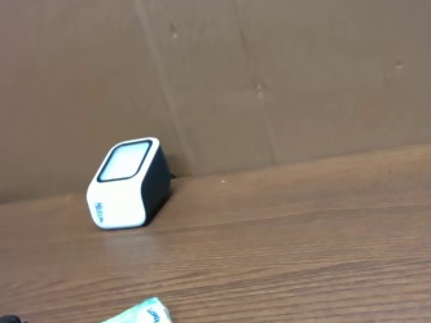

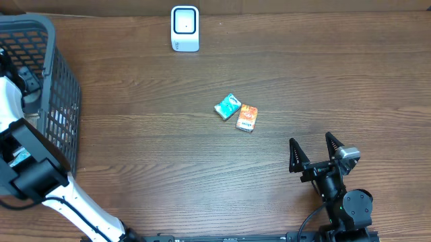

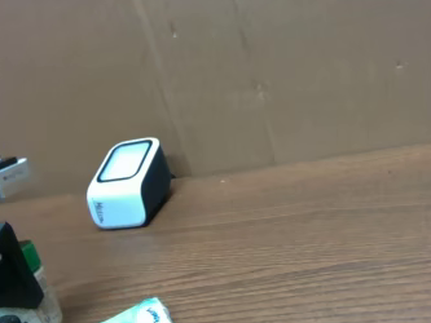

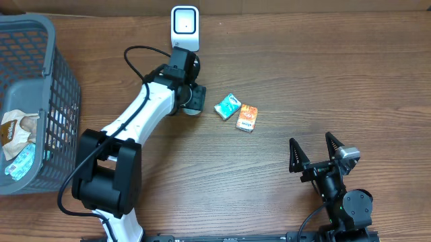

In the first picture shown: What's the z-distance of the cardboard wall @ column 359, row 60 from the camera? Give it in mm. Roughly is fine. Relative to the camera, the cardboard wall @ column 359, row 60 sits at a depth of 557 mm.
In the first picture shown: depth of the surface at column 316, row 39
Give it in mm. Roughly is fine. The image puts the surface at column 316, row 39 at a depth of 563 mm.
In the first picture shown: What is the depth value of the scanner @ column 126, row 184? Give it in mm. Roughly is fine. The scanner @ column 126, row 184 is at a depth of 581 mm.
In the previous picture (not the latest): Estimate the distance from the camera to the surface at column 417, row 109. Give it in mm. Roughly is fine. The distance from the camera to the surface at column 417, row 109 is 558 mm.
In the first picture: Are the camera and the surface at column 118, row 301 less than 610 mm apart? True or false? True.
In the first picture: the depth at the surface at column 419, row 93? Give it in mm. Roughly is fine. The surface at column 419, row 93 is at a depth of 550 mm.
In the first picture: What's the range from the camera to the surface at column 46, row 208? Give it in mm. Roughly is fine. The distance between the lens and the surface at column 46, row 208 is 774 mm.
